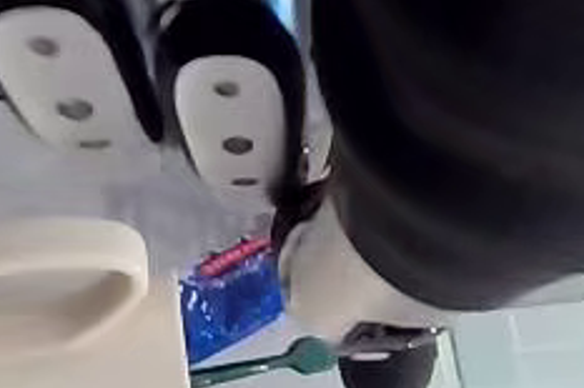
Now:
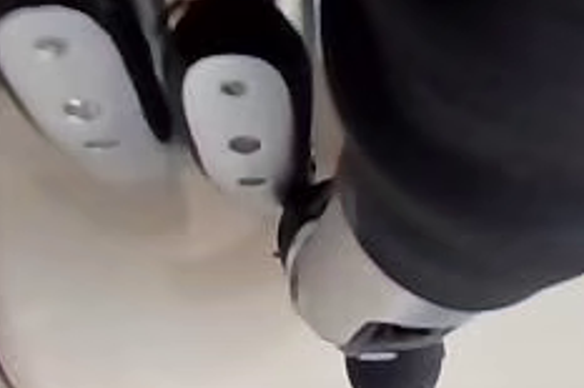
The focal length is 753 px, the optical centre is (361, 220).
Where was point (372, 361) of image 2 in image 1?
on the gripper
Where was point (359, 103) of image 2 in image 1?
on the gripper
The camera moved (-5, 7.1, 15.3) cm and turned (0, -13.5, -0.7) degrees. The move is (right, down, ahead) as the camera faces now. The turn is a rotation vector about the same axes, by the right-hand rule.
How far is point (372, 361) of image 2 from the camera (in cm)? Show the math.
In image 1: it moves with the camera, so can't triangulate
Estimated depth: about 12.2 cm
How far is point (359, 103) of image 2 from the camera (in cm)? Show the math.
In image 1: it moves with the camera, so can't triangulate
Estimated depth: about 6.9 cm
